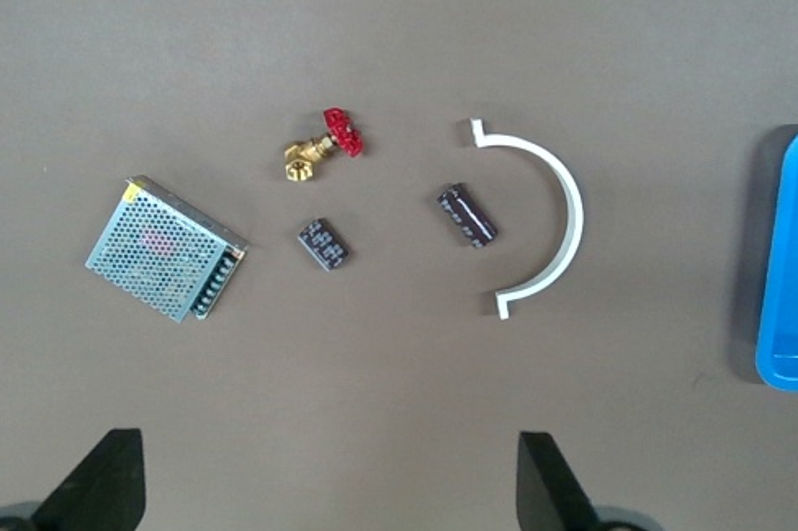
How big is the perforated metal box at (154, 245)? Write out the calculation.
True size ≈ 12.6 cm
Edge pixels: (111, 219), (223, 287)
Size in the image = √((223 - 111)² + (287 - 219)²) = 131 px
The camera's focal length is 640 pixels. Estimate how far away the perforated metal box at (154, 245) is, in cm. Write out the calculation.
Depth = focal length · true size / size in the image = 640 · 12.6 / 131 = 61.6 cm
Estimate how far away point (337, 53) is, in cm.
60.7
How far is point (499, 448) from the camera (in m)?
0.682
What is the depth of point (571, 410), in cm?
67.1
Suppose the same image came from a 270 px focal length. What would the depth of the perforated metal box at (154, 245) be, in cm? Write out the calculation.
Depth = focal length · true size / size in the image = 270 · 12.6 / 131 = 26.0 cm
